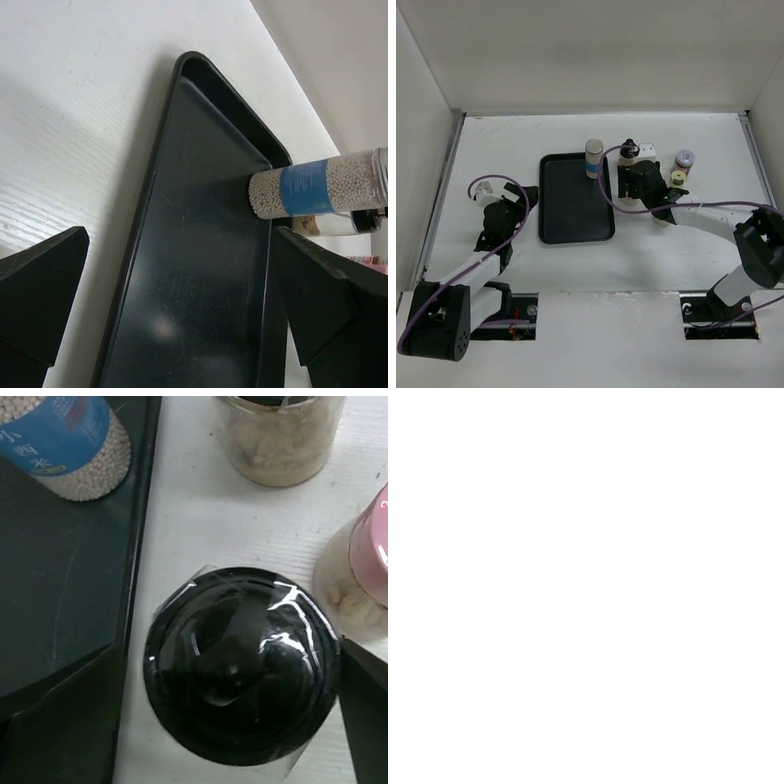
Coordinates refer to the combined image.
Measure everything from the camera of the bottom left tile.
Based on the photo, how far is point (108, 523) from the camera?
0.262m

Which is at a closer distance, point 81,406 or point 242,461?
point 81,406

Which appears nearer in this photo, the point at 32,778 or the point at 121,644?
the point at 32,778

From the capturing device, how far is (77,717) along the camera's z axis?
10.9 centimetres

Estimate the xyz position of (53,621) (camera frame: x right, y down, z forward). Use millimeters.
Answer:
(-82, 19, 259)

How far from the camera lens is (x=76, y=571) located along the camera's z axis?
0.855 feet

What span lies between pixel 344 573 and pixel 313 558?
0.051 metres

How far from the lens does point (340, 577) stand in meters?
0.196

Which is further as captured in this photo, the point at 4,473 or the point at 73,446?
the point at 4,473

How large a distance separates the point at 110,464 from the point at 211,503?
2.40 inches

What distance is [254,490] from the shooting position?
24.9cm

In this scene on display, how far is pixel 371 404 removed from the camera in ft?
0.797

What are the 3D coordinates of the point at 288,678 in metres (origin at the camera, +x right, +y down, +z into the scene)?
(0.026, 0.024, 0.111)

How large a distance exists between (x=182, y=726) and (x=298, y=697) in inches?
1.31

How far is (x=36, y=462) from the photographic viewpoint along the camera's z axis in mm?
211

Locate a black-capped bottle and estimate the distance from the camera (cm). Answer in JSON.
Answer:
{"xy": [242, 663], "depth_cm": 11.2}

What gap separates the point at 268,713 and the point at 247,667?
1.4 cm

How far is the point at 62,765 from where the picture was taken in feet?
0.328
